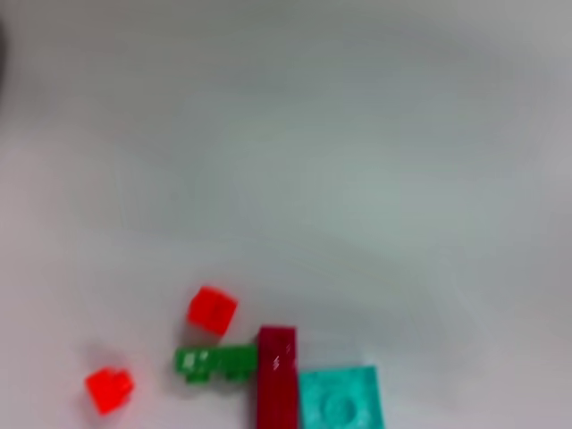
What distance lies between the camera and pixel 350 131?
256 millimetres

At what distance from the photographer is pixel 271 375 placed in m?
0.213

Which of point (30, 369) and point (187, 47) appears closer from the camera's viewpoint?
point (30, 369)

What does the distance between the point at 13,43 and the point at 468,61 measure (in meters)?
0.217

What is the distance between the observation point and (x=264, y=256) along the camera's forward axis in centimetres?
23.6

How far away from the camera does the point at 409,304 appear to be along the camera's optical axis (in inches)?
9.30

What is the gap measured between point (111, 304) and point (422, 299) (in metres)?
0.131

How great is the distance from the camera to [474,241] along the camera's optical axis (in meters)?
0.246

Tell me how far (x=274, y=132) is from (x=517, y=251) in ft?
0.400

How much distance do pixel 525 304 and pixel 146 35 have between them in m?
0.212

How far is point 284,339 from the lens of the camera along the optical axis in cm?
21.7

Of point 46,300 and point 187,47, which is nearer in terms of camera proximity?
point 46,300

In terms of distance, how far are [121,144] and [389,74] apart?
131 millimetres

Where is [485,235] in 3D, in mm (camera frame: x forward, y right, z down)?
(248, 93, 8)

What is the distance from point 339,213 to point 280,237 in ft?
0.096

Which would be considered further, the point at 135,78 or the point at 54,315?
the point at 135,78

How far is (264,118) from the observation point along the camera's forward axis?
25.4 centimetres

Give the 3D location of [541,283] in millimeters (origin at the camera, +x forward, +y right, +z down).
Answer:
(243, 116, 29)

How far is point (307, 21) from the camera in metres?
0.271

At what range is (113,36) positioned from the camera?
0.850 feet

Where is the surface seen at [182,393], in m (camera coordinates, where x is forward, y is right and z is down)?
(0.218, -0.039, 0.070)
